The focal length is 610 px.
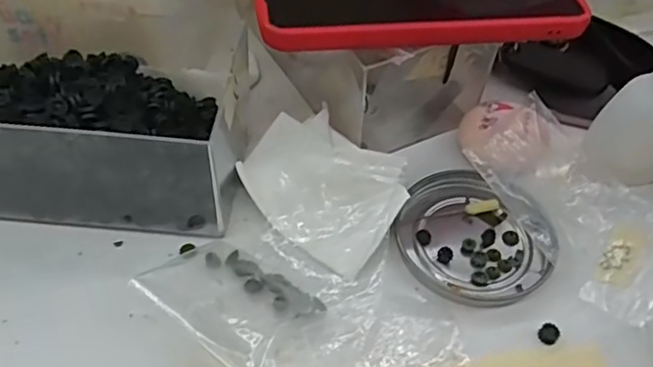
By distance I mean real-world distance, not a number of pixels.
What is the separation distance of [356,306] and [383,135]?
0.108 metres

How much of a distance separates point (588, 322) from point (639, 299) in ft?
0.088

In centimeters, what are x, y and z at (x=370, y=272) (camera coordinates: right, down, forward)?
(2.1, 4.2, 29.3)

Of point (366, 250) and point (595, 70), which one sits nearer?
point (366, 250)

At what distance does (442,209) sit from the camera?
32.9 centimetres

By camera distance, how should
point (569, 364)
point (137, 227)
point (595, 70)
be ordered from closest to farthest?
point (569, 364) < point (137, 227) < point (595, 70)

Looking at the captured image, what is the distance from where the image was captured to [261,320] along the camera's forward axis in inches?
11.12

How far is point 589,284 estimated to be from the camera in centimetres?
29.8

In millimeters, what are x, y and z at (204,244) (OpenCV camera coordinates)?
(-61, 31, 308)

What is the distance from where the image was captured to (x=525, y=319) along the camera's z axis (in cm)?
28.8

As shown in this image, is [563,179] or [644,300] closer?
[644,300]

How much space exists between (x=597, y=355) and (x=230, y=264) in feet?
0.570

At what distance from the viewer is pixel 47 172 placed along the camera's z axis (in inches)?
11.64

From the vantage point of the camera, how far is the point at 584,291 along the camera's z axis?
11.63 inches

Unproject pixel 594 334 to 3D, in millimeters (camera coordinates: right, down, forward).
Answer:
(122, 69, 280)

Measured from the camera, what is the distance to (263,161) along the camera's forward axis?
333 millimetres

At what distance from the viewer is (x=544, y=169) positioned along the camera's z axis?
32.8cm

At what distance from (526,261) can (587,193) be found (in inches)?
2.21

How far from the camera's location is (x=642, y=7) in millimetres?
464

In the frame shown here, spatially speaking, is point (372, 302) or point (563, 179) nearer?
point (372, 302)

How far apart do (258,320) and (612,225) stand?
0.191 m

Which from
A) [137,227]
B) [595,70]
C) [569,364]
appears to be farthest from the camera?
[595,70]

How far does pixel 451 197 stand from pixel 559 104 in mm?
112
